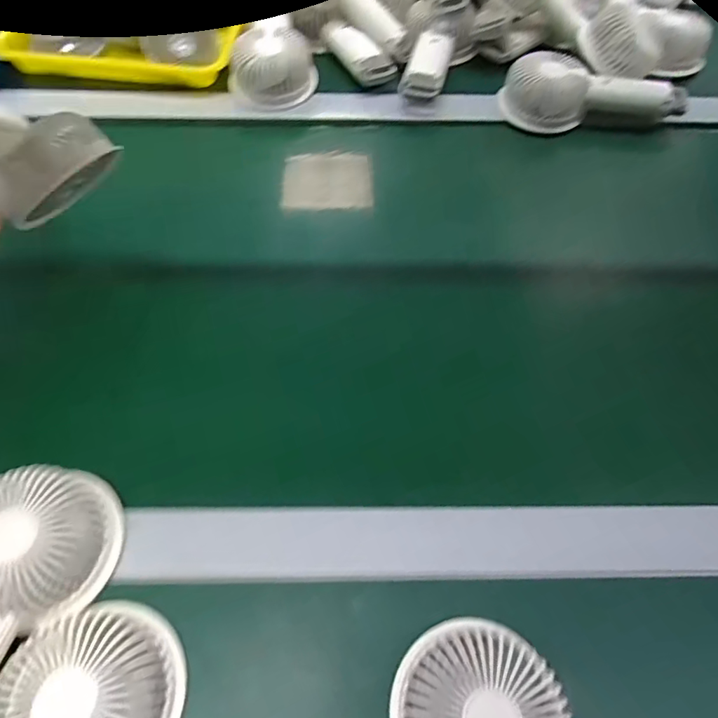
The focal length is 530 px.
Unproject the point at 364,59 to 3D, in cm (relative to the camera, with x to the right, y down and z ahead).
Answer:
(0.6, -30.9, 54.5)

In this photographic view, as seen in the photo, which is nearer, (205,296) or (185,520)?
(185,520)

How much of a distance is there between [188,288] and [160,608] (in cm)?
32.4

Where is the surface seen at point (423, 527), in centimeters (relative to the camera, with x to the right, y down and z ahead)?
(4.0, 10.6, 33.2)

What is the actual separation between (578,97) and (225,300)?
15.72 inches

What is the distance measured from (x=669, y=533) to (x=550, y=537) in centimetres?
8.3

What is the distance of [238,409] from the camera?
0.532 meters

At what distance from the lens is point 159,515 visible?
1.104 ft

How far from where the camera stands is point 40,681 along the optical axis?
256 millimetres

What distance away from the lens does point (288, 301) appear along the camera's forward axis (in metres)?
0.522

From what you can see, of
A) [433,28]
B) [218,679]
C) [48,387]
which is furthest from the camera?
[433,28]

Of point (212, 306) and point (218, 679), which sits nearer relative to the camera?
point (218, 679)

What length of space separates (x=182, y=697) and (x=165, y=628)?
0.036m

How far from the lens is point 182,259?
1.779 ft

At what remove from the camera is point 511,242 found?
611mm

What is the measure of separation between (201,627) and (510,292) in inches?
18.96

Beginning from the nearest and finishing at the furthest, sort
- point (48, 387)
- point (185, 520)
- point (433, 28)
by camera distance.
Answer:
point (185, 520) < point (48, 387) < point (433, 28)

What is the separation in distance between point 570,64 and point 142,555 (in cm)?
56.6

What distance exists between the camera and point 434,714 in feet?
0.823

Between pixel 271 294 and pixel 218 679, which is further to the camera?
pixel 271 294

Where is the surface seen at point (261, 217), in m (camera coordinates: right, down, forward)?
(-0.101, -0.147, 0.546)

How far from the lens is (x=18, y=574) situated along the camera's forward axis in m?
0.281

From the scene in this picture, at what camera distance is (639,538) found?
338 mm
